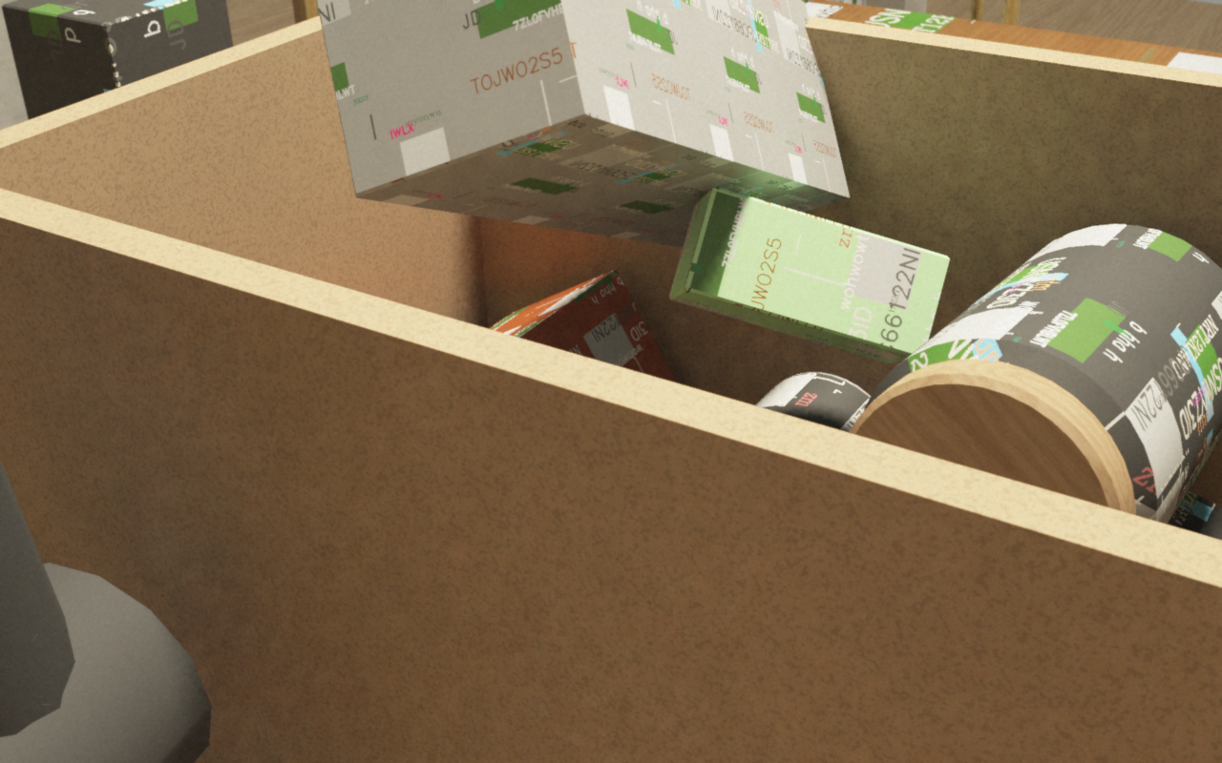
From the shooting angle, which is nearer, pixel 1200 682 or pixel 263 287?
pixel 1200 682

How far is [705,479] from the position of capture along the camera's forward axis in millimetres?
268

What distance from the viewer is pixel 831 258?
413mm

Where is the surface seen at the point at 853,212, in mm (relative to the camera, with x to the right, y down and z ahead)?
(87, -61, 510)

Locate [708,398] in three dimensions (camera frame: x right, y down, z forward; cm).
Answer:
(1.9, 0.3, 27.3)

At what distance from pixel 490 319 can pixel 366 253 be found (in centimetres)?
9.5

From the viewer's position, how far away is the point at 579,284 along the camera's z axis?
0.577 meters

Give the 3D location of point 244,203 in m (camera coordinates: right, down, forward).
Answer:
(-0.126, -0.061, 0.489)

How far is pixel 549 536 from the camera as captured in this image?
29.9 centimetres

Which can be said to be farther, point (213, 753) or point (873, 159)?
point (873, 159)

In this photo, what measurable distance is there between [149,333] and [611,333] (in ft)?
0.771

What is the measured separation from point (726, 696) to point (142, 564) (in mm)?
188

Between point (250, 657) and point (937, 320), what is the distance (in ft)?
0.878

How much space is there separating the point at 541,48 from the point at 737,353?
0.265 metres

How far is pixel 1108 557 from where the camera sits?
0.749 ft

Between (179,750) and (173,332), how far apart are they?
100mm

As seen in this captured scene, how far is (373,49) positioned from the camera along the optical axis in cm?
33.8

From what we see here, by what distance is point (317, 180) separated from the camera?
517 mm

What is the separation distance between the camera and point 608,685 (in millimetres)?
310

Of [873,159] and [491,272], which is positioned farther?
[491,272]

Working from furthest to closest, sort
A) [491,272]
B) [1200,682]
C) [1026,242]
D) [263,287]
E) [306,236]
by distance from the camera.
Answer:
[491,272] > [306,236] > [1026,242] > [263,287] > [1200,682]

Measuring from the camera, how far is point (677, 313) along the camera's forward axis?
1.884 ft

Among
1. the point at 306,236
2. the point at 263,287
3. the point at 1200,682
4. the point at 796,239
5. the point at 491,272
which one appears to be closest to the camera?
the point at 1200,682
